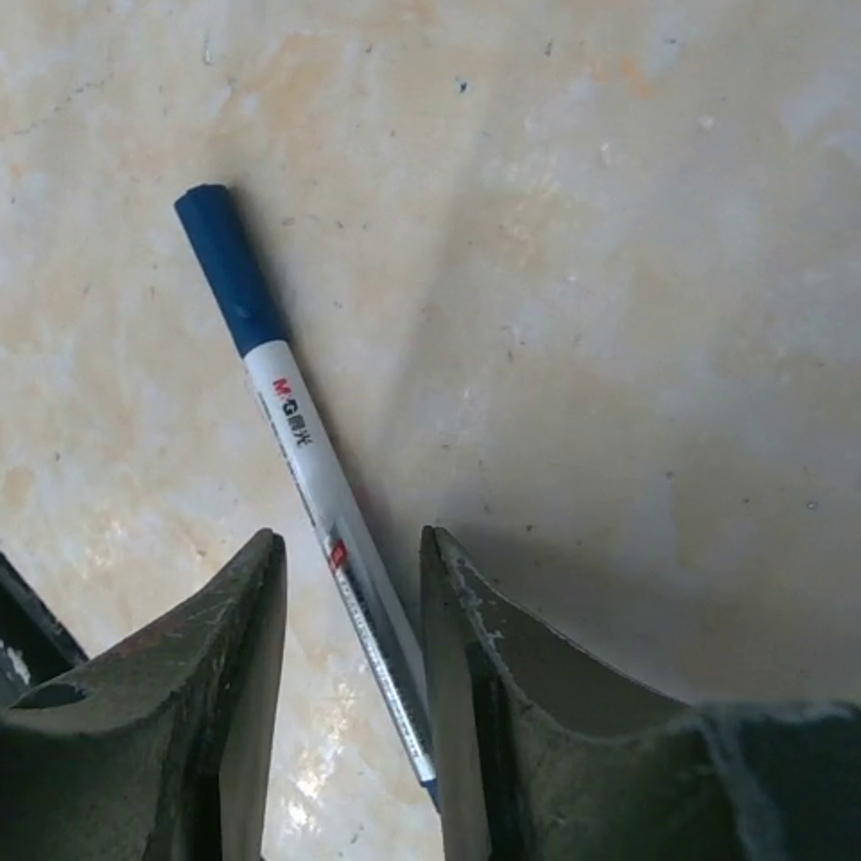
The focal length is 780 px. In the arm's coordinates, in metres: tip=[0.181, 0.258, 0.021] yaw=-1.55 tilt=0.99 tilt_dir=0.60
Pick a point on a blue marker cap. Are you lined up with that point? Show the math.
Blue marker cap: pixel (205, 207)
Where the gripper would land if it went straight down: (396, 531)
Gap right in the picture ≈ -0.043 m
Gap up in the picture ≈ 0.068 m
Picture right, in the arm's axes = (cos(yaw), sin(yaw)) = (cos(-1.55), sin(-1.55)) = (0.021, -1.000)
Picture up, in the arm's axes = (-sin(yaw), cos(yaw)) = (1.000, 0.021)
Move = gap right × picture right + gap up × picture up = -0.043 × (0.021, -1.000) + 0.068 × (1.000, 0.021) = (0.067, 0.044) m
Goal = tip + move = (0.181, 0.258) + (0.067, 0.044) = (0.248, 0.302) m
Distance to move = √(0.067² + 0.044²) = 0.080 m
Lined up (within 0.02 m)? 0.080 ≥ 0.02, so no
